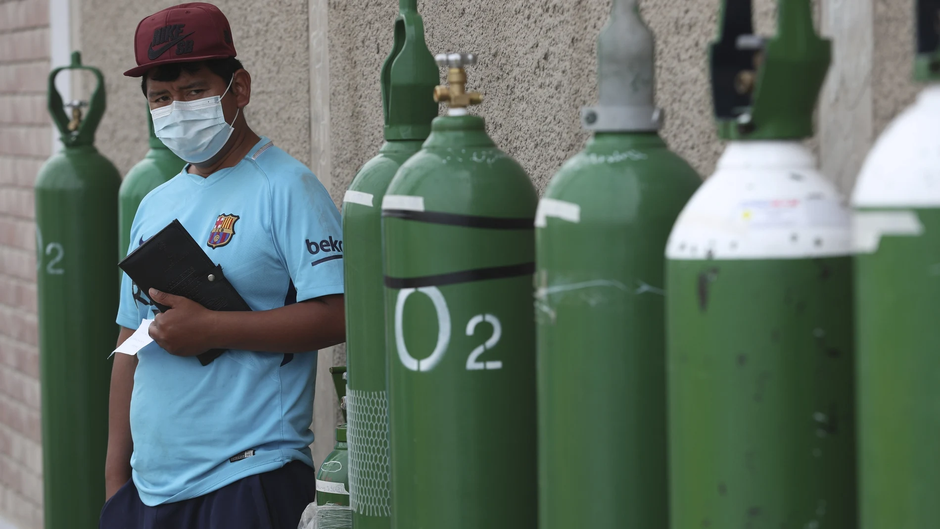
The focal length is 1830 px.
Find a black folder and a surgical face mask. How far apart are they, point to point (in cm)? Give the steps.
Black folder: pixel (181, 273), depth ≈ 332.5 cm
Surgical face mask: pixel (194, 127), depth ≈ 340.7 cm
Offset in the image plane ≈ 27.3 cm
Depth offset = 340.7 - 332.5 = 8.2 cm
Distance = √(offset in the image plane² + depth offset²) = √(27.3² + 8.2²) = 28.5 cm
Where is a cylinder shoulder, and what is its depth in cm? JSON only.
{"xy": [762, 216], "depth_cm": 231.7}
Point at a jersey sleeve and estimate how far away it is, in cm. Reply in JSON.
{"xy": [307, 235], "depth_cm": 329.5}
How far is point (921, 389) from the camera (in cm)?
219.2
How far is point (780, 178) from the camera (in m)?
2.35
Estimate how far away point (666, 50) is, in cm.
300.9
